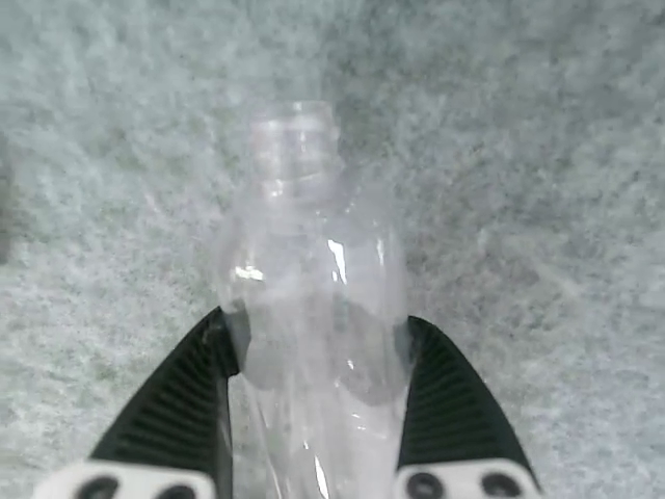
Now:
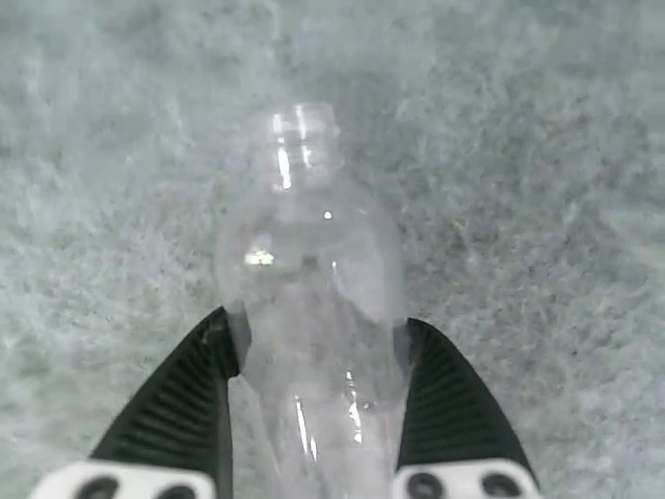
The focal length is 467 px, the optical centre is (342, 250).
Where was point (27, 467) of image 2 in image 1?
hidden
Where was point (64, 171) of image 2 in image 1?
[87, 248]
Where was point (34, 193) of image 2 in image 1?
[70, 266]
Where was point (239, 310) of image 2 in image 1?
moved
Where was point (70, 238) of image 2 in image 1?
[103, 294]
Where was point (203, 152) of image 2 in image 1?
[184, 223]
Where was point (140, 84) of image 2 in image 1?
[125, 180]
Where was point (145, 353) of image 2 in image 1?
hidden
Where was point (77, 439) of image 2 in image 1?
hidden
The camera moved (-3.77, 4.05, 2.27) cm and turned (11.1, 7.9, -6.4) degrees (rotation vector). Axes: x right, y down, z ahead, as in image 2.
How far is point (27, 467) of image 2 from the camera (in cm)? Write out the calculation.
Match in image 1: hidden, so can't triangulate
Estimated depth: about 15.3 cm
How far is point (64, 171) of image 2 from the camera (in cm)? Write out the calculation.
Match in image 1: (87, 248)
Lens distortion: small
With the camera's turn undone = (87, 248) rotated by (-11.1, -7.9, 6.4) degrees = (-11, 308)
Parallax in y = 308 - 171 = 137 px
Pixels from centre = 308 - 250 = 58 px
Depth = (focal length * move down - pixels from centre * move ahead) / parallax = (467 * 4.05 - 58 * 2.27) / 137 = (1891.35 - 131.66) / 137 = 1759.69 / 137 = 12.8 cm
